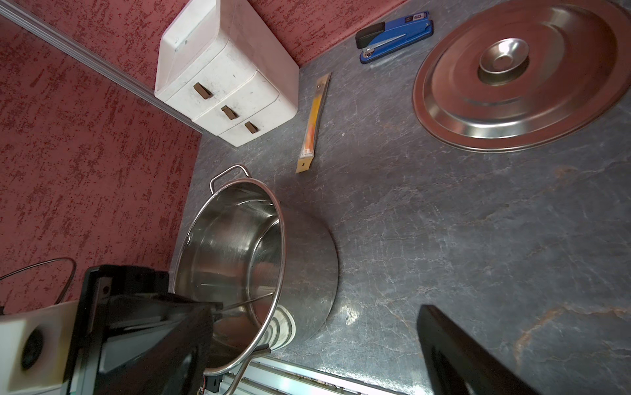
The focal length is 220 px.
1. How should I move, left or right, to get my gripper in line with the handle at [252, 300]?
left
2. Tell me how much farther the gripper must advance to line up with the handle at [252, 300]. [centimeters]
26.8 cm
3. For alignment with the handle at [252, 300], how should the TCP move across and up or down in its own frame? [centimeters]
left: 13.0 cm, then down: 31.5 cm
